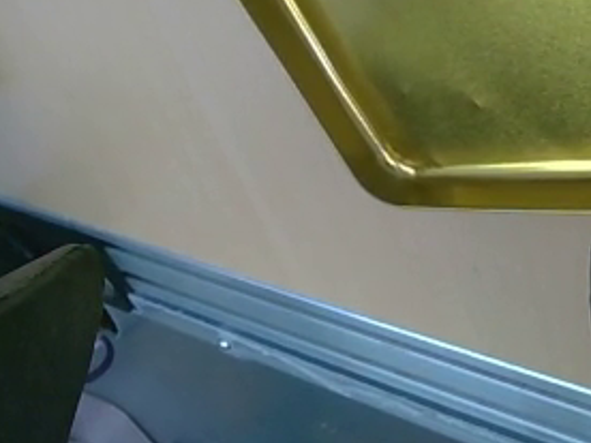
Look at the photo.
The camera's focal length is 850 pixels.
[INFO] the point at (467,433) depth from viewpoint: 44.6 cm
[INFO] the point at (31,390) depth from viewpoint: 12.6 cm
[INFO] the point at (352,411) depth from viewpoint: 51.8 cm
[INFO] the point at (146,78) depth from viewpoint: 37.3 cm
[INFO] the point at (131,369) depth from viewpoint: 73.4 cm
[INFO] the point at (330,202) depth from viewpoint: 35.9 cm
